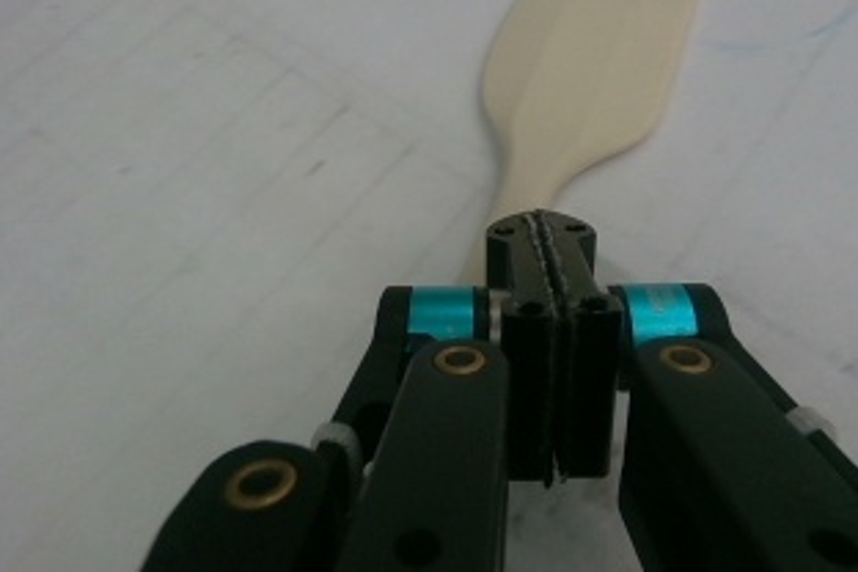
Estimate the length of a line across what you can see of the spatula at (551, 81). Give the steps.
Actual size ≈ 4.1 cm
Endpoints: (488, 63), (662, 114)
Size in pixels = sqrt((662 - 488)^2 + (114 - 63)^2) = 181 px
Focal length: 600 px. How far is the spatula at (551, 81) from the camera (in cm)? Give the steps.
Depth = focal length * actual size / size in pixels = 600 * 4.1 / 181 = 13.6 cm
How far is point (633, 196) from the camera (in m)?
0.121
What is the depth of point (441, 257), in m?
0.118
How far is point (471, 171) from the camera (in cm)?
12.7
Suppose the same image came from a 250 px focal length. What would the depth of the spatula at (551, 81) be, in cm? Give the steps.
Depth = focal length * actual size / size in pixels = 250 * 4.1 / 181 = 5.7 cm
